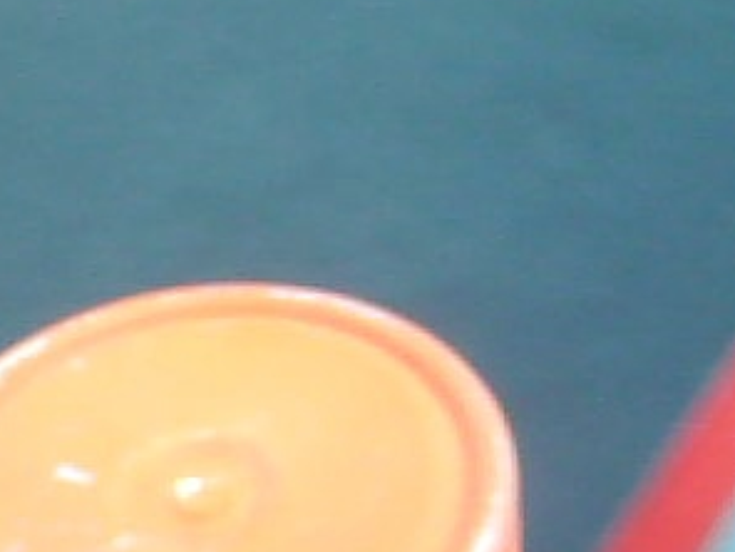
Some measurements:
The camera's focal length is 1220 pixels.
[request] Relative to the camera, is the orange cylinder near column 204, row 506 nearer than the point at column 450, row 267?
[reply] yep
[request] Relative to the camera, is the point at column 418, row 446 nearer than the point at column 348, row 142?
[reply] yep
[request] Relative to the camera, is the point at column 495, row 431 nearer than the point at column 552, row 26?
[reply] yep
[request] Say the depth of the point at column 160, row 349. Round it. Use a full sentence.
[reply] In camera coordinates, the point at column 160, row 349 has a depth of 10 cm.
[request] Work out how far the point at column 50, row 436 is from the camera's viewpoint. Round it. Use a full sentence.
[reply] The camera's distance to the point at column 50, row 436 comes out to 9 cm.
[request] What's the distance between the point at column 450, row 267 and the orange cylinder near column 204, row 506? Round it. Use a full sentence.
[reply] The point at column 450, row 267 and the orange cylinder near column 204, row 506 sit about 45 cm from each other.
